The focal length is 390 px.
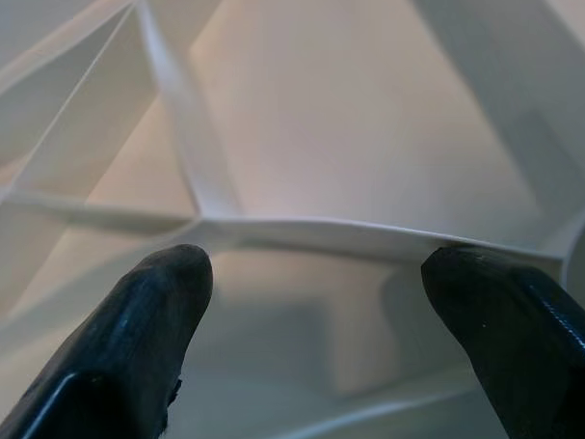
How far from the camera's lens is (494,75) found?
11.6 centimetres

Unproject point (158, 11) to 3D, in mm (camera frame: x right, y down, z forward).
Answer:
(-56, -88, 163)

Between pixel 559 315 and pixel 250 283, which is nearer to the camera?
pixel 559 315

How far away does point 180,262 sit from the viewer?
8.2 cm

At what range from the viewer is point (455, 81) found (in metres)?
0.120

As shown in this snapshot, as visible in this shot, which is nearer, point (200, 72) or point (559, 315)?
point (559, 315)

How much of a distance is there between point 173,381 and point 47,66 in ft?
0.516

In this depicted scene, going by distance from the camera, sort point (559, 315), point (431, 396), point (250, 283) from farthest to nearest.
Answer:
point (250, 283) → point (431, 396) → point (559, 315)

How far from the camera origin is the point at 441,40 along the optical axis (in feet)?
0.409

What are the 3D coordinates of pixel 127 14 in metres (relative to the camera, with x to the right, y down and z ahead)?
(-0.070, -0.087, 0.165)

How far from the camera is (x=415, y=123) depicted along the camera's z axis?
0.120 m

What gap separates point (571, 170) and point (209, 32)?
0.137 meters

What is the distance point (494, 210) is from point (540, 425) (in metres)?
0.058

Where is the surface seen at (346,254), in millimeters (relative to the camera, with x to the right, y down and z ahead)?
(16, 10, 112)

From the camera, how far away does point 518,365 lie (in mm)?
67

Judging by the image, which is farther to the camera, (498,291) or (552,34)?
(552,34)

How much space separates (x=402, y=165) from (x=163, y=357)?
84 mm

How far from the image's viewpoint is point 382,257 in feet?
0.358

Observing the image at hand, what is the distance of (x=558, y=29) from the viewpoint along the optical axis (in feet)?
0.354

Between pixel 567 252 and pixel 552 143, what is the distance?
3.1 centimetres

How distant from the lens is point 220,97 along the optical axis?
5.89 inches

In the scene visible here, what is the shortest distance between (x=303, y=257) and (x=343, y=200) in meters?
0.021

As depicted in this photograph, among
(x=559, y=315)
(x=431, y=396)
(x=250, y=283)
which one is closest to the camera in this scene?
(x=559, y=315)
